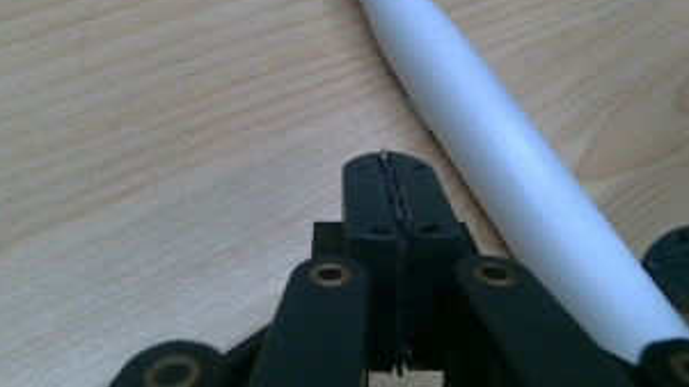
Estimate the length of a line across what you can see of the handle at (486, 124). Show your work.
Real size ≈ 2.4 cm
Edges: (446, 155), (514, 104)
Apparent size = √((514 - 446)² + (155 - 104)²) = 85 px
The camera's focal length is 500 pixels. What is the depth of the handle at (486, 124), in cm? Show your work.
Depth = focal length · real size / apparent size = 500 · 2.4 / 85 = 14.1 cm
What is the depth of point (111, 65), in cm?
15.4
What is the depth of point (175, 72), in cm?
15.6
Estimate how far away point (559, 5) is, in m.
0.20
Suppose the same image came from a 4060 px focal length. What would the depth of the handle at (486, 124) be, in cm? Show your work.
Depth = focal length · real size / apparent size = 4060 · 2.4 / 85 = 114.6 cm
